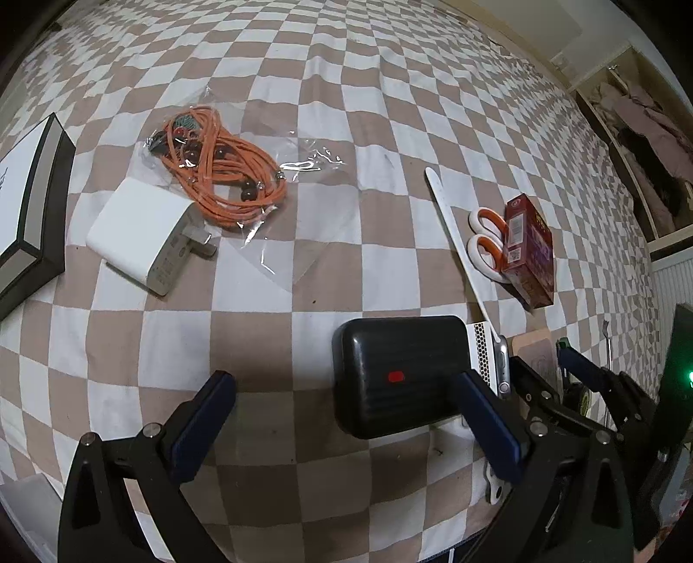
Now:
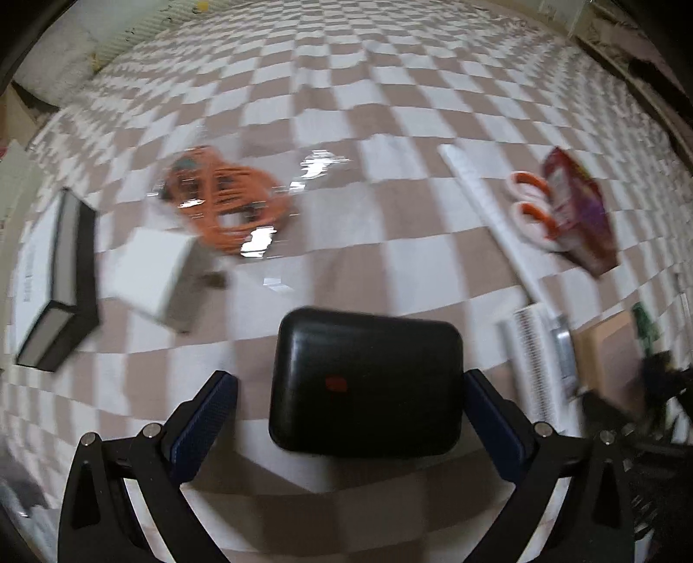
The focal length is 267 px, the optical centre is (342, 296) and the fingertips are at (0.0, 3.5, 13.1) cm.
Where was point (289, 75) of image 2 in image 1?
[304, 60]
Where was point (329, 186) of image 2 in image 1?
[322, 182]
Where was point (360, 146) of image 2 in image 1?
[356, 151]
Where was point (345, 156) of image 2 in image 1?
[341, 157]
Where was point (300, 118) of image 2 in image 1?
[307, 107]
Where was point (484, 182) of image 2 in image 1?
[452, 210]
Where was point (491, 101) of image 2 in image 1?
[478, 137]
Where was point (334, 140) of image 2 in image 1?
[334, 139]
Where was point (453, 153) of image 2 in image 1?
[433, 178]
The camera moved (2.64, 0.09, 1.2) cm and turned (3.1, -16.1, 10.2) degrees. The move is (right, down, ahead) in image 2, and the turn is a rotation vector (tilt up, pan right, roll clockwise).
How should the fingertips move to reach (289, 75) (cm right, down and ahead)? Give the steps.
Match in image 1: (304, 60)
Lens distortion: too large to triangulate
Estimated depth ~ 17.9 cm
Right of the camera ~ -4.9 cm
Down from the camera ~ -20.3 cm
From the fingertips = (right, down, depth) - fingertips = (-4.9, -20.3, 17.9) - (0.0, 3.5, 13.1) = (-4.9, -23.8, 4.8) cm
Would the fingertips close on that exact spot? no
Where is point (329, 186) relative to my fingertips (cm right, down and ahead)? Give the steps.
Match in image 1: (322, 182)
Lens distortion: small
With the camera's turn undone = (322, 182) rotated by (-3.1, 16.1, -10.2) degrees = (378, 196)
Parallax in x = 378 - 329 = 49 px
Pixels from centre = 378 - 342 = 36 px
Depth = (focal length * move right - pixels from centre * move ahead) / parallax = (267 * 2.64 - 36 * 1.2) / 49 = (704.88 - 43.2) / 49 = 661.68 / 49 = 13.5 cm
Right of the camera ~ -0.7 cm
Down from the camera ~ -5.9 cm
From the fingertips = (right, down, depth) - fingertips = (-0.7, -5.9, 13.5) - (0.0, 3.5, 13.1) = (-0.7, -9.4, 0.4) cm
Would the fingertips close on that exact spot? no
